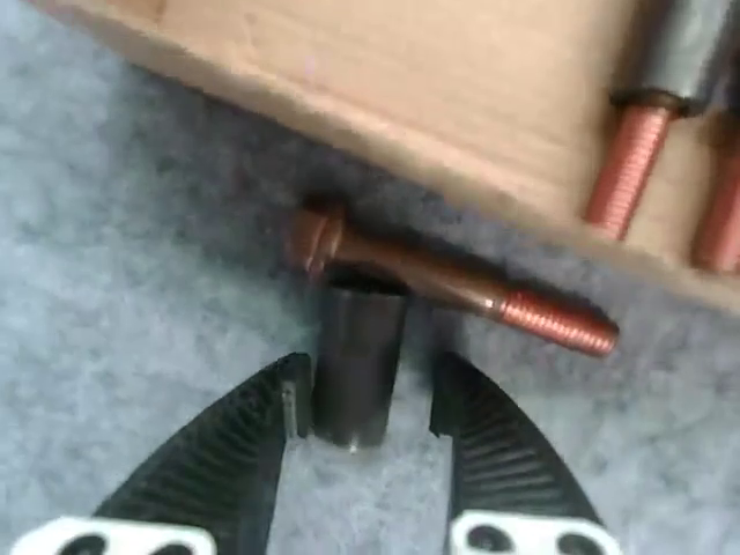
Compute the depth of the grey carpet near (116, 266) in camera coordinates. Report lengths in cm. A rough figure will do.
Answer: ~13 cm
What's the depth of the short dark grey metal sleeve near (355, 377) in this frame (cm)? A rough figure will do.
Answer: ~11 cm
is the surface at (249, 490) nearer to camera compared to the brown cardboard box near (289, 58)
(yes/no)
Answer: Yes
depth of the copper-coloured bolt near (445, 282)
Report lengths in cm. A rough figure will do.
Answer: ~11 cm
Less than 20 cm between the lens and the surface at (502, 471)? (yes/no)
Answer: Yes
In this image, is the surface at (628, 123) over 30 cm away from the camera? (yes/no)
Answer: No
